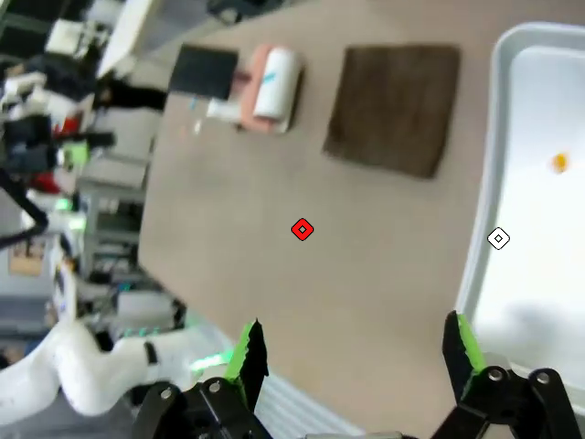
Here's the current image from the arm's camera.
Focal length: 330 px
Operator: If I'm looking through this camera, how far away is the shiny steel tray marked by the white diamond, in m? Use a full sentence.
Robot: The camera is separated from the shiny steel tray marked by the white diamond by 0.27 m.
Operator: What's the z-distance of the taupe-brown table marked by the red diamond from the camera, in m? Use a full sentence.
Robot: Seen from the camera, the taupe-brown table marked by the red diamond lies at a depth of 0.43 m.
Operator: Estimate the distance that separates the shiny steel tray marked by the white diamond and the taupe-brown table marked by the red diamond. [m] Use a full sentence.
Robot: The estimated distance from the taupe-brown table marked by the red diamond to the shiny steel tray marked by the white diamond is 0.24 m.
